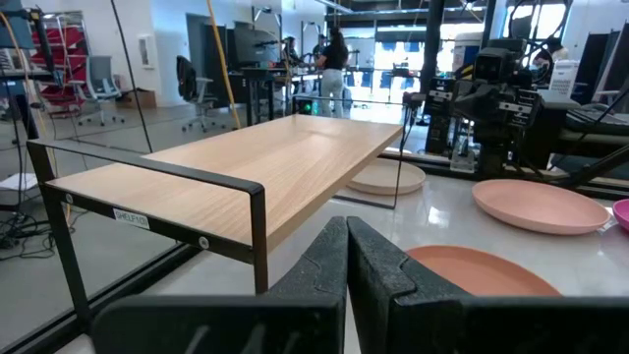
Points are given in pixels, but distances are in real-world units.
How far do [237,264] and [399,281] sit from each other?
35.9cm

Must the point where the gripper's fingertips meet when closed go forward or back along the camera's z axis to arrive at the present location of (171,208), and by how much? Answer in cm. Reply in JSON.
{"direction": "forward", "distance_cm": 10.4}

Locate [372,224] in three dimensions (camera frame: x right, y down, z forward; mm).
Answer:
(87, 69, 498)

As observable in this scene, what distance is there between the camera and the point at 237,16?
14.358ft

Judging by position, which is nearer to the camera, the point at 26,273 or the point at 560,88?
the point at 26,273

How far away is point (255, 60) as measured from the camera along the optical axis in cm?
382.3

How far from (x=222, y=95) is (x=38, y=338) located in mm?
4601

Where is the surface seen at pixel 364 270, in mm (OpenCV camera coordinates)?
(11, 21, 75)

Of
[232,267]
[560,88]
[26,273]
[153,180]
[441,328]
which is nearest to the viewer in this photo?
[441,328]

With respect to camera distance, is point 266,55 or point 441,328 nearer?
point 441,328

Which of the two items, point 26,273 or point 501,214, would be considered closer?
point 501,214

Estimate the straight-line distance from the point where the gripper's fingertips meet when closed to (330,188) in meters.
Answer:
0.157

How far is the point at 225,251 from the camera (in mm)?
185

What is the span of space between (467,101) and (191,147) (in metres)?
0.419

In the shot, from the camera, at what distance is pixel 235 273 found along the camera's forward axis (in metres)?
0.375

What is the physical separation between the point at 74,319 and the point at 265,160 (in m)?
0.231

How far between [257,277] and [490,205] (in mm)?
502

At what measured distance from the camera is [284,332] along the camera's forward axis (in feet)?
0.115

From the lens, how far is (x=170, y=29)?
462.2 centimetres

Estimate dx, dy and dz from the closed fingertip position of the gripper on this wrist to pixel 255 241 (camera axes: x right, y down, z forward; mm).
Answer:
(-44, 14, 64)

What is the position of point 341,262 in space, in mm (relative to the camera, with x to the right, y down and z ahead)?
(5, 18, 72)

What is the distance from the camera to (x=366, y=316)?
77 millimetres

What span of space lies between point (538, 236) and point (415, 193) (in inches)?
8.40

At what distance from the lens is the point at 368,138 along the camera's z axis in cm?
41.7

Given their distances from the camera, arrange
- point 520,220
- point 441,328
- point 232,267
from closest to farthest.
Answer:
point 441,328 → point 232,267 → point 520,220

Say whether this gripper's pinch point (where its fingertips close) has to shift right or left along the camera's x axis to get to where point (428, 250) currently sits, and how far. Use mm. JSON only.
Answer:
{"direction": "right", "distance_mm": 132}

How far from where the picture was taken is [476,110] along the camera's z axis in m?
0.513
